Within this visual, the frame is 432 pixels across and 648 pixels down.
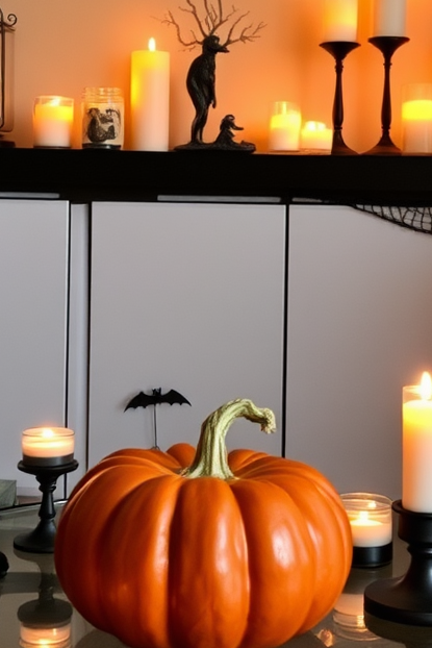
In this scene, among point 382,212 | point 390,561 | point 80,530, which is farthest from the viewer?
point 382,212

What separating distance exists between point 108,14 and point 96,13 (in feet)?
0.10

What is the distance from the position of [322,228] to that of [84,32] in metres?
0.86

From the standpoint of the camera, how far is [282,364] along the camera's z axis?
2.38 meters

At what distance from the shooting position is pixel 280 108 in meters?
2.61

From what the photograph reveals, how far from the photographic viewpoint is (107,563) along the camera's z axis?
794mm

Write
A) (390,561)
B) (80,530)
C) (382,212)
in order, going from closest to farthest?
1. (80,530)
2. (390,561)
3. (382,212)

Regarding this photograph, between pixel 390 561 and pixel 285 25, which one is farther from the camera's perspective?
pixel 285 25

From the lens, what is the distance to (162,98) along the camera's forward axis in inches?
104

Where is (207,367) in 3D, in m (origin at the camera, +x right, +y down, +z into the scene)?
(-0.02, 0.09, 2.40)

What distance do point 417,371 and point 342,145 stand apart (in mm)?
593

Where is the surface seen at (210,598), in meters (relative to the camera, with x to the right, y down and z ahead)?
(0.00, 0.19, 0.77)

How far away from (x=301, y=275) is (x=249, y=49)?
0.68 metres

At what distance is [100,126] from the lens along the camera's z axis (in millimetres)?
2627

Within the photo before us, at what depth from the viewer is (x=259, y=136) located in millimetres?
2724

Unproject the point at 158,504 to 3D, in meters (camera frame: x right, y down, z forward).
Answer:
(-0.04, 0.13, 0.79)

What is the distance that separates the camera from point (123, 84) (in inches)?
108

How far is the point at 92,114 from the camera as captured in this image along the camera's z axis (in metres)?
2.64

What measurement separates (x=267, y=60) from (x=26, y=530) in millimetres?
1791

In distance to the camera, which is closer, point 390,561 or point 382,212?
point 390,561

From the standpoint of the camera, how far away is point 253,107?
271cm

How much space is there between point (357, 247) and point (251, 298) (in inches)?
10.1

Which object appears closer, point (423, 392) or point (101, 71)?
point (423, 392)
